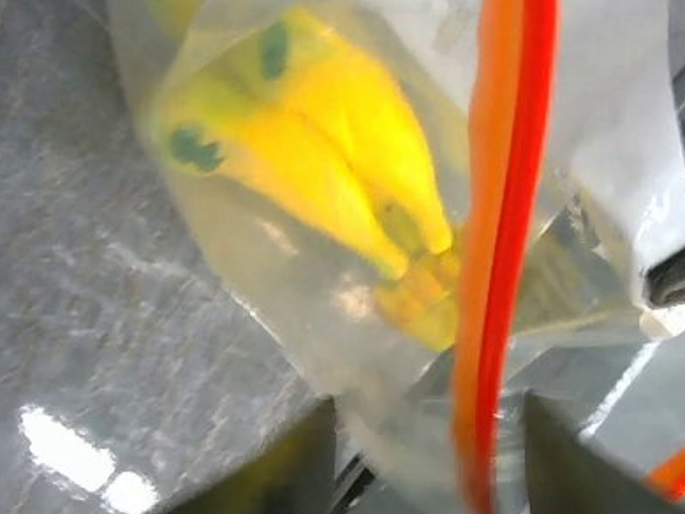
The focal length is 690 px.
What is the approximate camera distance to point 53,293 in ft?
0.97

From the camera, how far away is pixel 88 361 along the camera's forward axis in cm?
30.7

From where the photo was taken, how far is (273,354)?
0.34 metres

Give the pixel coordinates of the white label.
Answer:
[603,131]

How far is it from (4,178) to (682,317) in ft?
0.82

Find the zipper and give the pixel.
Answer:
[483,342]

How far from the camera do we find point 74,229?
0.978 feet

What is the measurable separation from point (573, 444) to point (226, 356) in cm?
24.7

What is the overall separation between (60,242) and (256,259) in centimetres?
8.1

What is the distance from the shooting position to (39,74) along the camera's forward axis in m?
0.29

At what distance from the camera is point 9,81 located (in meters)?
0.28

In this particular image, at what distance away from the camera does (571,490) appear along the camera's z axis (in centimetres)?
8.9

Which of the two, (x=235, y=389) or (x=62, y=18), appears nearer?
(x=62, y=18)

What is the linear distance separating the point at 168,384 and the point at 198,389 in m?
0.01

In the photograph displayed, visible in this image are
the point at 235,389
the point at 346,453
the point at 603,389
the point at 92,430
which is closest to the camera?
the point at 92,430

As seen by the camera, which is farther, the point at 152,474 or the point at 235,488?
the point at 152,474

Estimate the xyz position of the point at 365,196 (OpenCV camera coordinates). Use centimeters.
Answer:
(1.0, -2.5, 30.0)

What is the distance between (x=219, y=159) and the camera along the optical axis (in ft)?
1.00

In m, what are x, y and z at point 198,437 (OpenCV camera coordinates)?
(-0.068, 0.086, 0.333)
